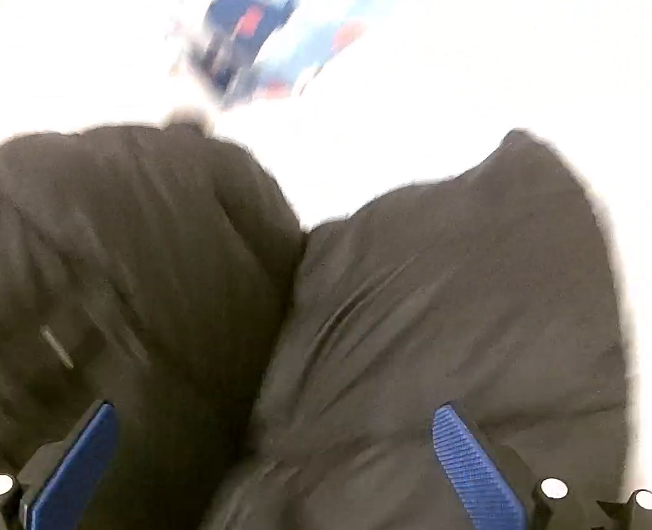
> Give me the depth of the surface at (354, 126). I need it in m.
0.660 m
> Give me the depth of the surface at (261, 136). I need it in m.
1.067 m
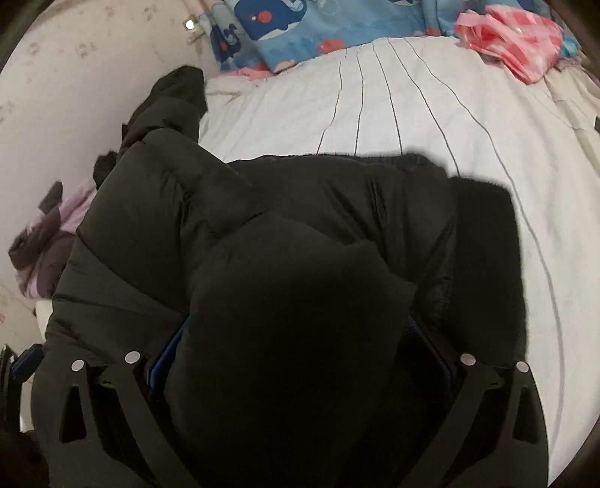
> Give me the depth of the surface at (436, 158). I need it in m.
0.200 m
> Give me the depth of the surface at (327, 139). I need it in m.
0.323 m
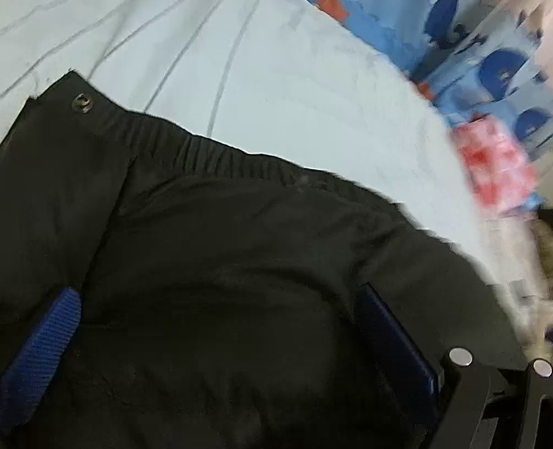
> Give me the depth of the surface at (381, 339). I need it in m.
0.100 m
> Give me the depth of the surface at (451, 53). I need it in m.
0.835 m
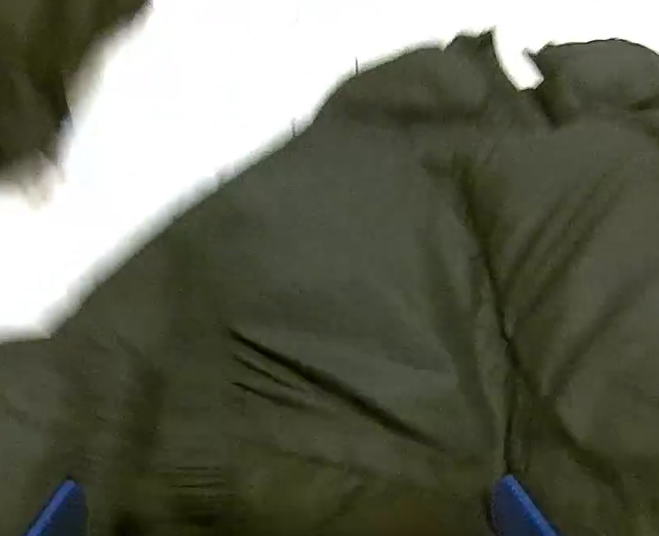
> Give me the depth of the surface at (148, 394). I need it in m.
0.166 m
> Give me the depth of the surface at (391, 224). I need it in m.
0.193 m
